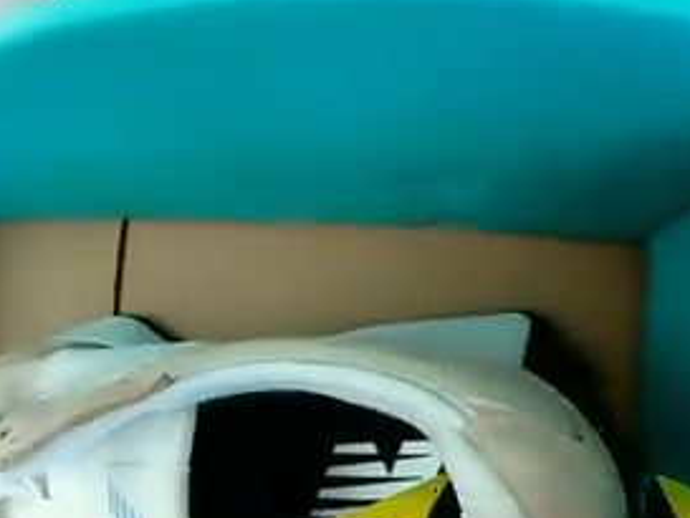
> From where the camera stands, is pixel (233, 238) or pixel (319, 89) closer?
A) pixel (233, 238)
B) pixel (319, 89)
B
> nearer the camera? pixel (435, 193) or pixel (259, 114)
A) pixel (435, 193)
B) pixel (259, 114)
B
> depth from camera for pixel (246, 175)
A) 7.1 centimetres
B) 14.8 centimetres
B
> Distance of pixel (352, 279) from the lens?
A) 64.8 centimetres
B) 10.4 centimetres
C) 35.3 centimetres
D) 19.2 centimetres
D
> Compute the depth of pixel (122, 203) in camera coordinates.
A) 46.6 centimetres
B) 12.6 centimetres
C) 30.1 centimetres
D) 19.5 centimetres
D
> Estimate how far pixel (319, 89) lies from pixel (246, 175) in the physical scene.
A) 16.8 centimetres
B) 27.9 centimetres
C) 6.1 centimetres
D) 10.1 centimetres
C
